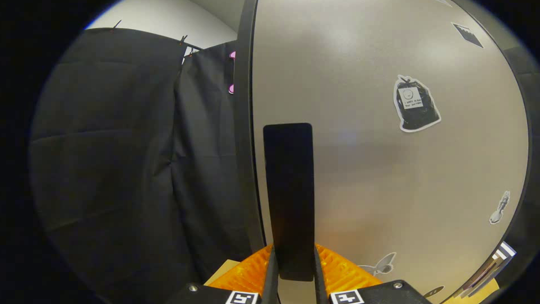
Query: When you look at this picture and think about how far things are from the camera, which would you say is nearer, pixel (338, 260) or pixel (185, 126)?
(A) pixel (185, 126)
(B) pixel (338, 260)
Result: B
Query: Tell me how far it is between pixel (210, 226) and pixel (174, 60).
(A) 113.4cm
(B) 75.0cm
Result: A
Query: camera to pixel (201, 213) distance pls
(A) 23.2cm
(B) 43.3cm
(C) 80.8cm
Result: C
